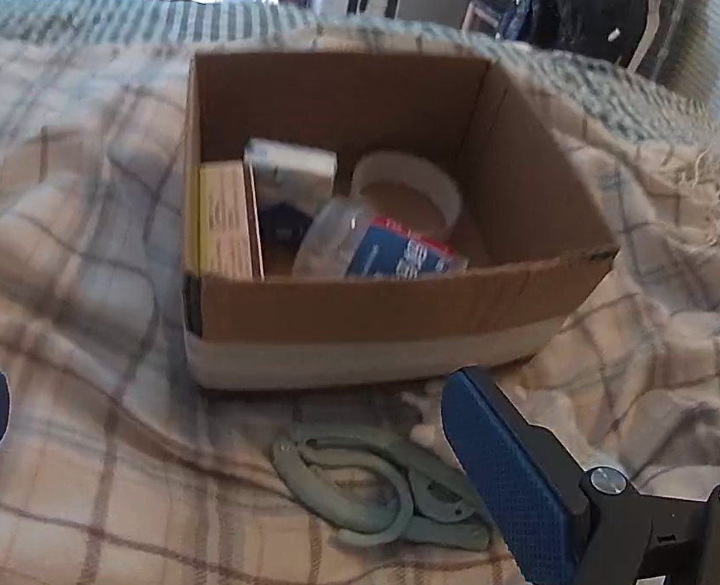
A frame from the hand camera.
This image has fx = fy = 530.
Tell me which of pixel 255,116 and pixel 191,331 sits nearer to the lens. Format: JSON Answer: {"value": "pixel 191,331"}
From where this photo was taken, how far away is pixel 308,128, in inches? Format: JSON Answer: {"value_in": 14.1}
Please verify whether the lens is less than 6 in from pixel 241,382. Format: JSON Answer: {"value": false}
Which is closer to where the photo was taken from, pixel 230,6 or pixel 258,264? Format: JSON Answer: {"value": "pixel 258,264"}
